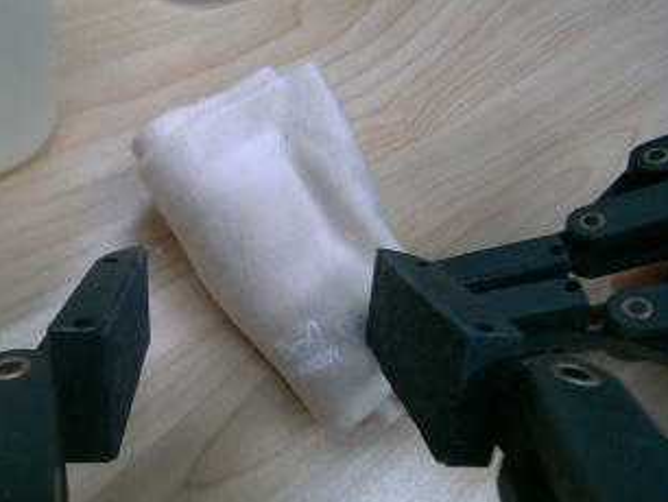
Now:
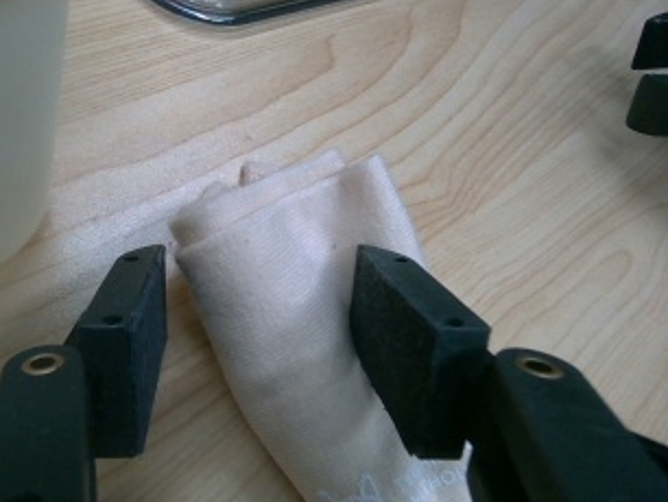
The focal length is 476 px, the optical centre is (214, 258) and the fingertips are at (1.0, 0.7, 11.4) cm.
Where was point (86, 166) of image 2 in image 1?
[87, 103]
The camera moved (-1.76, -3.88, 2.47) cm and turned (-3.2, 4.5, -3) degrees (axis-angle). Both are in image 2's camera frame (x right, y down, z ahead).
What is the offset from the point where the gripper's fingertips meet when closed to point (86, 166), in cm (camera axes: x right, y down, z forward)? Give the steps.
In image 1: (87, 103)
Lens distortion: small
With the camera's turn undone = (87, 103) rotated by (3.2, -4.5, 3) degrees = (52, 61)
Parallax in y = 61 - 166 = -105 px
Pixels from centre = 61 - 258 = -197 px
Depth = (focal length * move down - pixels from centre * move ahead) / parallax = (476 * (-3.88) - (-197) * 2.47) / (-105) = (-1846.88 - (-486.59)) / (-105) = -1360.29 / (-105) = 13.0 cm
Right of the camera = (x - centre x) * depth / focal length = (86 - 214) * 13.0 / 476 = -3.5 cm
Down from the camera = (y - centre y) * depth / focal length = (166 - 258) * 13.0 / 476 = -2.5 cm
Offset = (right, down, depth) - fingertips = (-3.5, -2.5, 13.0) - (1.0, 0.7, 11.4) = (-4.5, -3.2, 1.6) cm
Between the fingers? no
